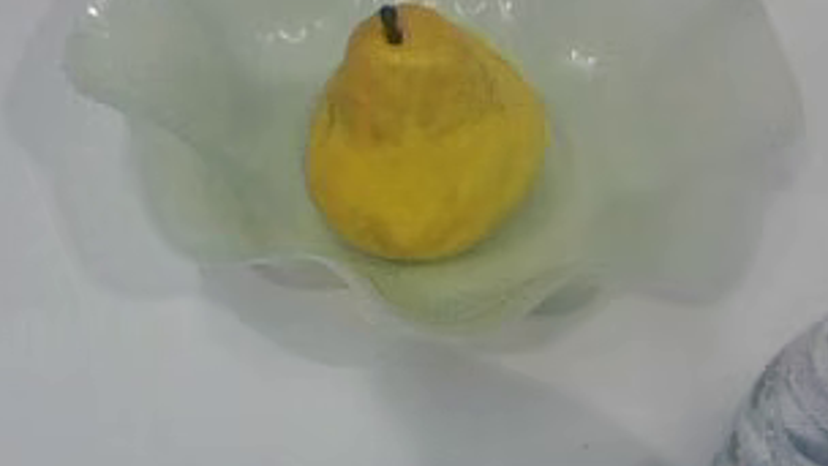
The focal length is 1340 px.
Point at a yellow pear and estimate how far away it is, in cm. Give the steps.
Location: (426, 134)
Edges: (367, 252), (479, 38)
Apparent size = √((479 − 367)² + (252 − 38)²) = 242 px
True size ≈ 7.1 cm
Distance from the camera = focal length × true size ÷ apparent size = 1340 × 7.1 ÷ 242 = 39.3 cm
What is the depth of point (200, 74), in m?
0.427
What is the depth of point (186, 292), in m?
0.403
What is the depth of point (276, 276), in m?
0.411
